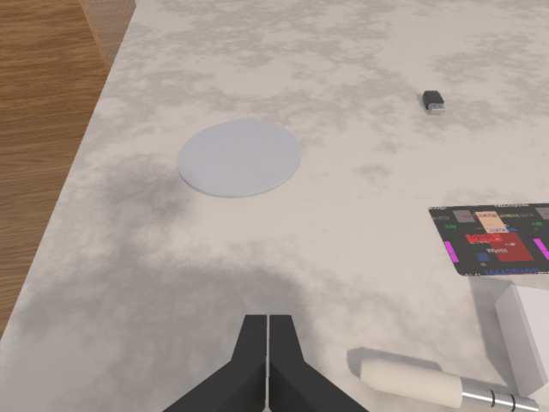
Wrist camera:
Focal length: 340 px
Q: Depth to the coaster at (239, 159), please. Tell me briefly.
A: Roughly 10.5 inches.
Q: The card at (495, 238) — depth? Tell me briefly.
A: 8.1 inches or so.
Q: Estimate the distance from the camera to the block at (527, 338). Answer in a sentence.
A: It's about 5.7 inches away.
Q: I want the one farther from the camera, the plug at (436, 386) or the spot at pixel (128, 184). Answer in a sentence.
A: I think the spot at pixel (128, 184).
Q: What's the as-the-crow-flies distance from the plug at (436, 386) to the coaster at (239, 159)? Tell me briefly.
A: Around 7.6 inches, point to point.
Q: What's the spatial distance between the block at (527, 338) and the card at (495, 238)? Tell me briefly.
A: Roughly 3.0 inches.
